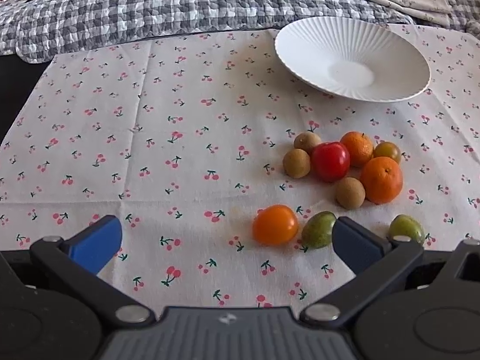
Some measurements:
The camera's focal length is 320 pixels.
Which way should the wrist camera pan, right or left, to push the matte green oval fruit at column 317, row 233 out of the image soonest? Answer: Left
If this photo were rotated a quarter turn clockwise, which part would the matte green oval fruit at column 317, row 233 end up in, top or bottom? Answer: Bottom
